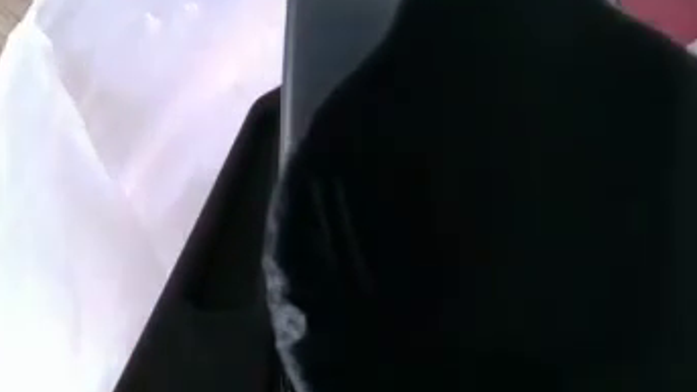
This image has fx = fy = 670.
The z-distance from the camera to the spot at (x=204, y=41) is 172 millimeters.
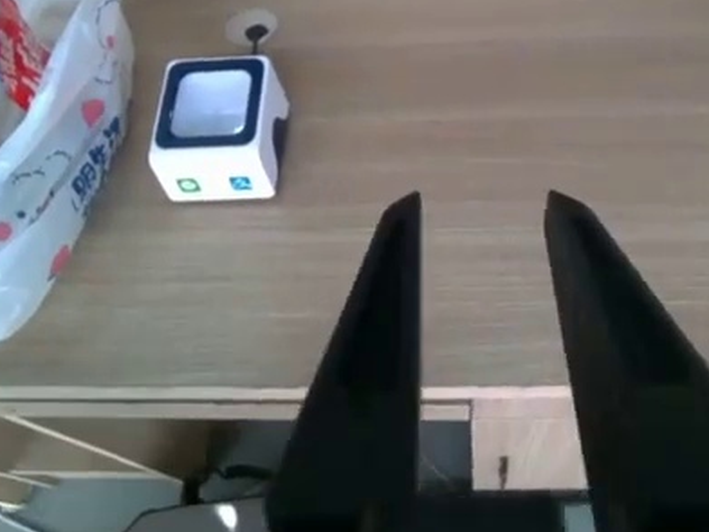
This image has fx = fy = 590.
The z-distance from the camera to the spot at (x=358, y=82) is 575 millimeters.
